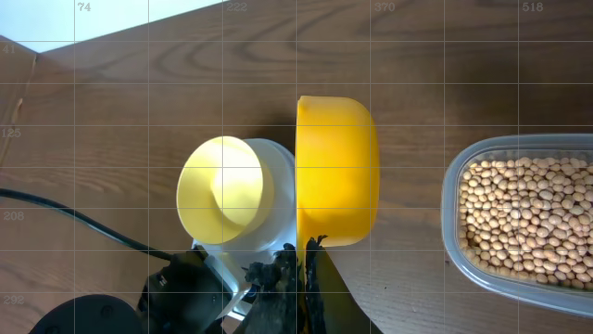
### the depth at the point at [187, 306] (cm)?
That's 24.9 cm.

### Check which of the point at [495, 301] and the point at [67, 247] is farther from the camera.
It would be the point at [67, 247].

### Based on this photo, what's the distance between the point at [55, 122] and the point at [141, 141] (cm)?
~33.1 cm

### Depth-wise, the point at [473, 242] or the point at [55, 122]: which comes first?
The nearer one is the point at [473, 242].

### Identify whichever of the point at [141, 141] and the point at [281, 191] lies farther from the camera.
I think the point at [141, 141].

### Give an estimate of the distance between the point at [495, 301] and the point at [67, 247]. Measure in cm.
Straight line: 67.9 cm.

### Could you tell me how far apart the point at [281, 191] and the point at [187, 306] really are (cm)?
That's roughly 15.0 cm.

